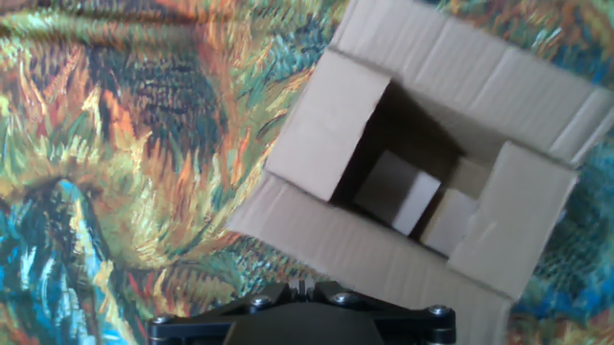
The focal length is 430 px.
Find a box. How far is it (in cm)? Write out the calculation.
Position in the image: (423, 91)
Edge pixels: (298, 102), (552, 226)
Span in the image = √((552 − 298)² + (226 − 102)²) = 283 px
Real span ≈ 20.7 cm
Distance from the camera = focal length × real span ÷ span in the image = 430 × 20.7 ÷ 283 = 31.5 cm
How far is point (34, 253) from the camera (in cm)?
48.0
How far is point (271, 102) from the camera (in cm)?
47.5
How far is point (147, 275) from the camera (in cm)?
47.1
